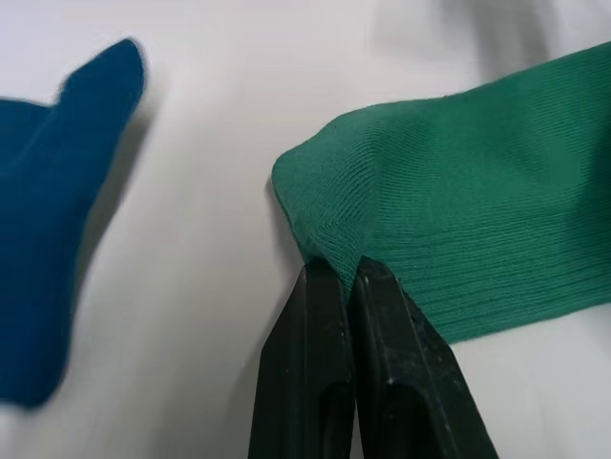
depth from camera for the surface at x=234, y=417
86 mm
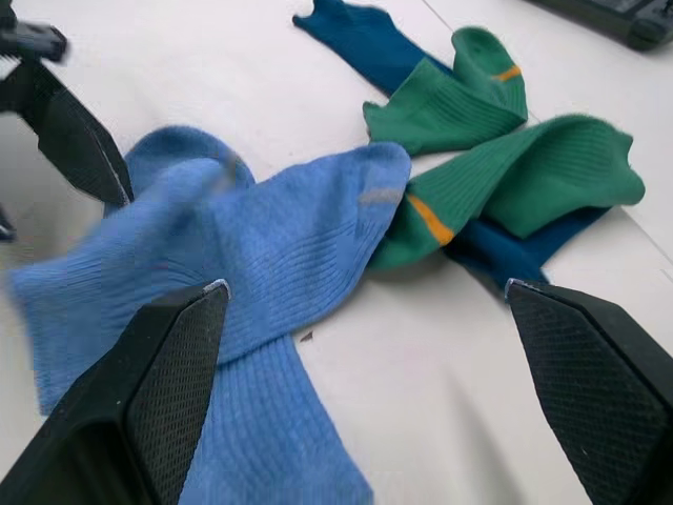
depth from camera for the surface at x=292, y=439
147 mm
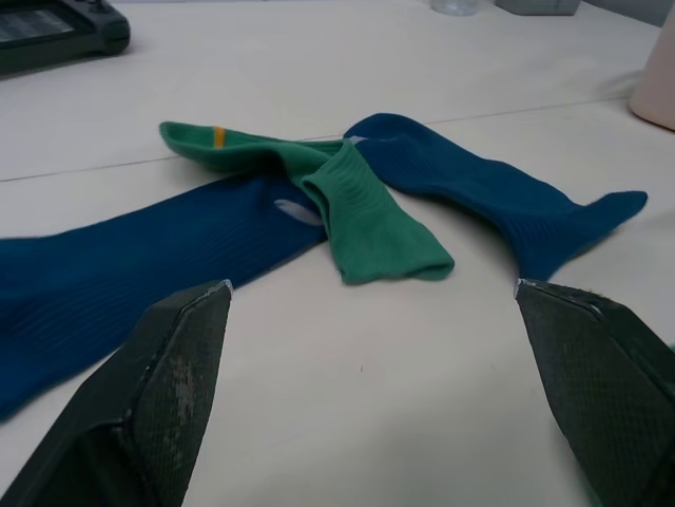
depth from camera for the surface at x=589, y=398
73 mm
